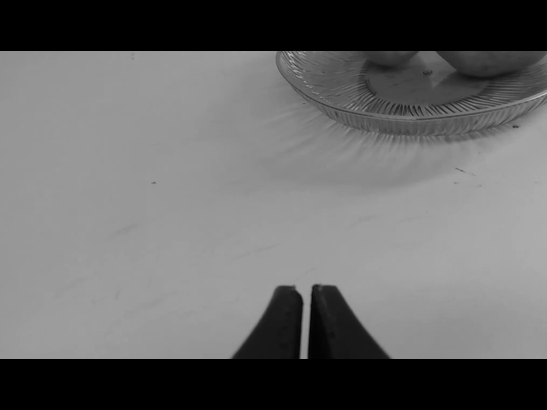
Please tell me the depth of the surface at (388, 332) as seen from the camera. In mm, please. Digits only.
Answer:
253
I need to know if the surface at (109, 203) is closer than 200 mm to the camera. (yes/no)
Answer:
No
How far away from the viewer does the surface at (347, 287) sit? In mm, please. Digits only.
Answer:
278
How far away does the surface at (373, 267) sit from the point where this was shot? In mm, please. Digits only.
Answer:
284
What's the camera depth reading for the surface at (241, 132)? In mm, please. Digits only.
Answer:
415
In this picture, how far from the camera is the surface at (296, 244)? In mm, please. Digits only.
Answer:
309
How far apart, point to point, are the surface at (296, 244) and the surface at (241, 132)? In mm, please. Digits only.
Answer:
143
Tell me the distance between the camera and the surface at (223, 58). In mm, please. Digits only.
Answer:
526
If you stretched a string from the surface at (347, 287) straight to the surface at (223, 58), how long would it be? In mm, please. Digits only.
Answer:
336
